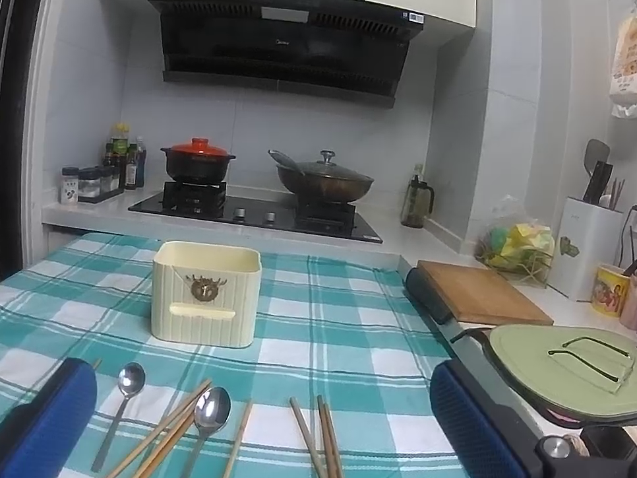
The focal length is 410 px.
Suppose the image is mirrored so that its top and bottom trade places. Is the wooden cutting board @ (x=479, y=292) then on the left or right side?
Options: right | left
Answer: right
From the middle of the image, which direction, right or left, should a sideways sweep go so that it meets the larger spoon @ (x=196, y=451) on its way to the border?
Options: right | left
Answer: left
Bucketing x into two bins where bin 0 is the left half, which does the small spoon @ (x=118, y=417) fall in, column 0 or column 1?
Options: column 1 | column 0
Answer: column 0
